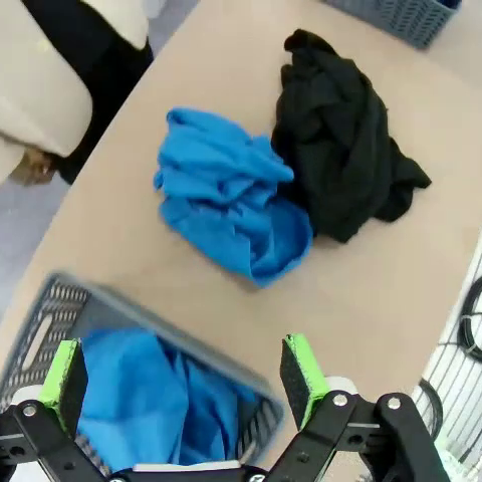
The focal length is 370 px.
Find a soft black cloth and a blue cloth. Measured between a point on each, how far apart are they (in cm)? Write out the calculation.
Soft black cloth: pixel (352, 175), depth: about 41.0 cm
Blue cloth: pixel (219, 175), depth: about 39.0 cm
Gap across the image: about 16.3 cm
Depth gap = 41.0 - 39.0 = 2.0 cm
Total distance = sqrt(gap across the image^2 + depth gap^2) = sqrt(16.3^2 + 2.0^2) = 16.4 cm
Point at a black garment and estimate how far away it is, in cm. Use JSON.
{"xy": [107, 64], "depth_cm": 58.5}
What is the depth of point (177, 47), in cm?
54.7
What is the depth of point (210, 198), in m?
0.377
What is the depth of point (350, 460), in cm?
43.2
